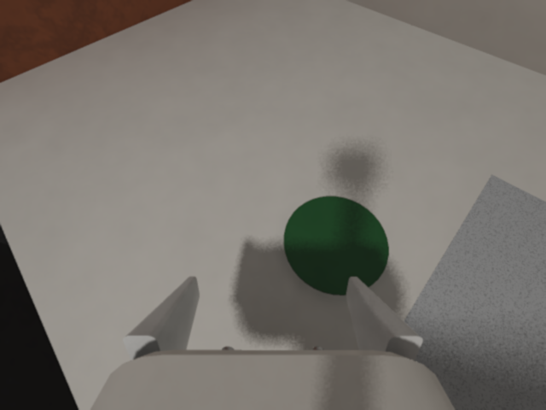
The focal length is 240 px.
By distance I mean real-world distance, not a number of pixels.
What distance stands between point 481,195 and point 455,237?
0.212 ft

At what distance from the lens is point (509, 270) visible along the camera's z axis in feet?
0.721

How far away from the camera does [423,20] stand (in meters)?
0.556

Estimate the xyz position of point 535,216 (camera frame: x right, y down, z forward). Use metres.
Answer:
(0.266, 0.012, 0.244)

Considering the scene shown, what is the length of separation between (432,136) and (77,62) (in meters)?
0.565

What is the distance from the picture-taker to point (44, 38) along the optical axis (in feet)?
1.292

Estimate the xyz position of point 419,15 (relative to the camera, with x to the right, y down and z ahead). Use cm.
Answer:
(33.8, -43.6, 55.7)

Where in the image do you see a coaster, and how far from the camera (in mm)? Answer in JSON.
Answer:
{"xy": [335, 244], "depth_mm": 234}

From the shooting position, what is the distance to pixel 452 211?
251 mm

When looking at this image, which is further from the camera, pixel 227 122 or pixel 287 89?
pixel 287 89

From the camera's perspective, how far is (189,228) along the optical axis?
25.2 cm

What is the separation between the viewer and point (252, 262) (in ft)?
0.762

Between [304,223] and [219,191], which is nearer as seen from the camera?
[304,223]

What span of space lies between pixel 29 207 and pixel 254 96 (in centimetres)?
30.5

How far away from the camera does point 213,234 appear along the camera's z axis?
0.813 feet

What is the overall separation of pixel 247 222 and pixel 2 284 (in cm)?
57.3

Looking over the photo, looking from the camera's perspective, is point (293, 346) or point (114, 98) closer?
point (293, 346)

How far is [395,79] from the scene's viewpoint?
1.173ft
